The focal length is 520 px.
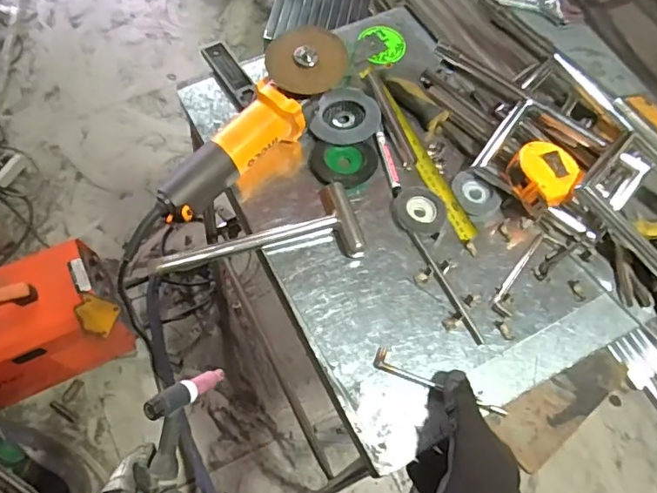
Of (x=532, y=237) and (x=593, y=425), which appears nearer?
(x=532, y=237)

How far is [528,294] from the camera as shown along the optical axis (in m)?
0.62

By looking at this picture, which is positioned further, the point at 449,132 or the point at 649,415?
the point at 649,415

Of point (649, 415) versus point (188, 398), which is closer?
point (188, 398)

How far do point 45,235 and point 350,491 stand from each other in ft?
3.86

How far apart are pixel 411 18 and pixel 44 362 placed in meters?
1.08

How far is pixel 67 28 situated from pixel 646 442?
2.37 metres

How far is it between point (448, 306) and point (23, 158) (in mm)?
1573

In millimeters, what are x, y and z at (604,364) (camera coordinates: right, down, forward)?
(557, 241, 1085)

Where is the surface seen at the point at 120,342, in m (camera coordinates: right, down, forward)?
(-0.560, 0.259, 1.358)

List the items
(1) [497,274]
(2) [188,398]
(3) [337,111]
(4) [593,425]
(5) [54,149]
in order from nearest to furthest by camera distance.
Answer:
1. (2) [188,398]
2. (1) [497,274]
3. (3) [337,111]
4. (4) [593,425]
5. (5) [54,149]

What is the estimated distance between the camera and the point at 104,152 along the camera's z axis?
172.2cm

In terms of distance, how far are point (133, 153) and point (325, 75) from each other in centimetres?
125.5

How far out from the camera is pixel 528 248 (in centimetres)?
64.7

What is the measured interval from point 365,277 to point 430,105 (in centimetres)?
25.8

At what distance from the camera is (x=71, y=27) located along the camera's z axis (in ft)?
6.45

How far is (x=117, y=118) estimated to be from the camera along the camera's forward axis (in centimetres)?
177.2

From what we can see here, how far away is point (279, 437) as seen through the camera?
136.3 cm

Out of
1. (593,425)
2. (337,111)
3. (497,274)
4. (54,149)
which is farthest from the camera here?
(54,149)

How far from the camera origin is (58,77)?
1.87 meters

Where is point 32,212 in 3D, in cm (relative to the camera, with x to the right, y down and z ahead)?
(-94.1, -10.8, 160.1)

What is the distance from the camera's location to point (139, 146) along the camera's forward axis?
1700mm

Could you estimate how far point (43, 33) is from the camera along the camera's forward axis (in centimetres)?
193.5
